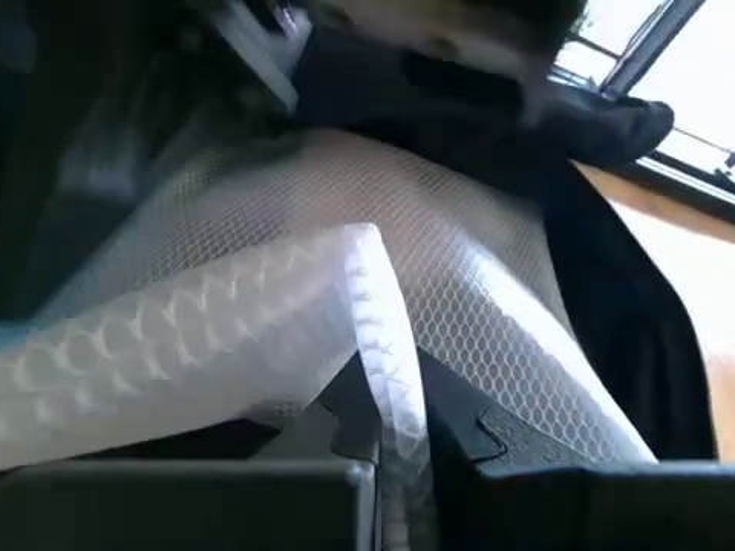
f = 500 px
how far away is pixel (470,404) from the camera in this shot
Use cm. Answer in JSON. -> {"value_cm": 7.3}
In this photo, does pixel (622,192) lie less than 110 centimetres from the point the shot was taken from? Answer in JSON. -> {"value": true}
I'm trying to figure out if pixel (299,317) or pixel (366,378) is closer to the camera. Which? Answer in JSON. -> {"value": "pixel (366,378)"}
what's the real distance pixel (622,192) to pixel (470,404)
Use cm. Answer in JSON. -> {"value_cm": 47.5}
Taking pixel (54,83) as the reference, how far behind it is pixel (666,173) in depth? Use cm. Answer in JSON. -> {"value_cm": 42.1}
